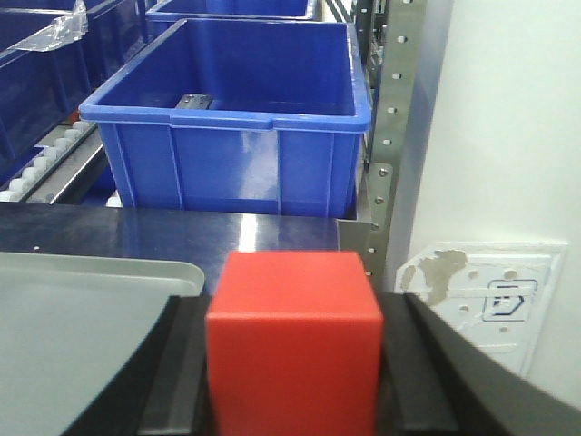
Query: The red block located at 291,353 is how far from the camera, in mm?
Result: 82 millimetres.
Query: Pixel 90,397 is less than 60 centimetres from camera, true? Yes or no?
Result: yes
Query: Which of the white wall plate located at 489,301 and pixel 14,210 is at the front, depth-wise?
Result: Should be pixel 14,210.
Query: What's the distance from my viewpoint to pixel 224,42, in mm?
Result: Depth: 912 millimetres.
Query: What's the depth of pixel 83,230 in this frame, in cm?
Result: Somewhere near 54.7 centimetres.
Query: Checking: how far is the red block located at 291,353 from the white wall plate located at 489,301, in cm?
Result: About 91.2 centimetres apart.
